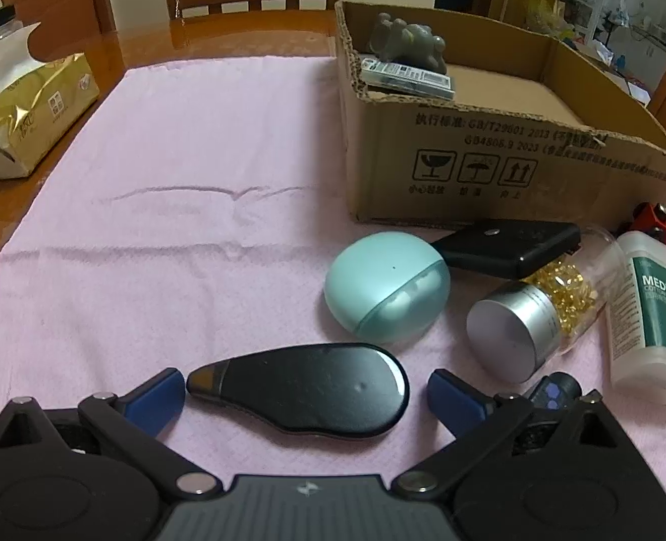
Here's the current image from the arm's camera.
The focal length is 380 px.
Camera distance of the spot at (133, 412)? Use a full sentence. The spot at (133, 412) has a depth from the camera of 93 millimetres.
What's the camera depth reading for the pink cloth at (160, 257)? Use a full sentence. Measured from the camera, the pink cloth at (160, 257) is 184 millimetres away.
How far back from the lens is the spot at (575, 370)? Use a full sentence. The spot at (575, 370) has a depth from the camera of 159 millimetres.
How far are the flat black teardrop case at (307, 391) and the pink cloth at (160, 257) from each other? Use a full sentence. As the crow flies, the flat black teardrop case at (307, 391) to the pink cloth at (160, 257) is 110 millimetres.
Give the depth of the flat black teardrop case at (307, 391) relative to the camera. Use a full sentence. The flat black teardrop case at (307, 391) is at a depth of 130 millimetres.
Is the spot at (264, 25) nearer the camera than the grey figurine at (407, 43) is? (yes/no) no
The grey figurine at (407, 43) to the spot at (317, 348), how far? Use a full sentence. Going straight from the grey figurine at (407, 43) to the spot at (317, 348) covers 289 millimetres.
